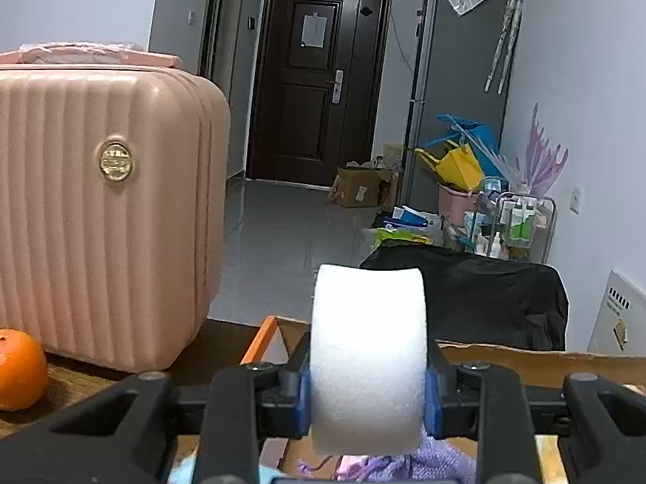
Operator: Should a centred tool travel towards or away from the right side of the frame to grab the pink ribbed hard case at column 65, row 194?
Robot: Away from
Operator: Someone sees this photo reflected in a mirror. Which half, right or left, should they look at to find the gold round badge?
Robot: Right
Operator: If things can only be pushed rightward in the camera's view, which of the gold round badge or the white foam roll should be pushed to widen the gap between them?
Robot: The white foam roll
Operator: With y pointing up, when moving the mouse from the white foam roll to the gold round badge, is the vertical offset negative or positive?
Robot: Positive
Operator: Relative to the white foam roll, does the gold round badge belong to the background or the foreground of the shot?
Robot: The background
